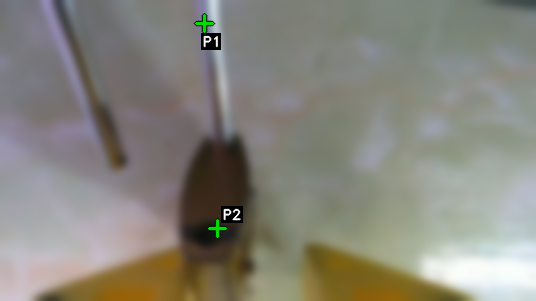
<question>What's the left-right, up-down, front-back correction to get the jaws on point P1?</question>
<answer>0.009 m to the left; 0.056 m up; 0.000 m forward.</answer>
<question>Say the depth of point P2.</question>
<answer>0.074 m.</answer>
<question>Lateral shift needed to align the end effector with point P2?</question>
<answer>0.007 m to the left.</answer>
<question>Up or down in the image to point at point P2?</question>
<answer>Up.</answer>
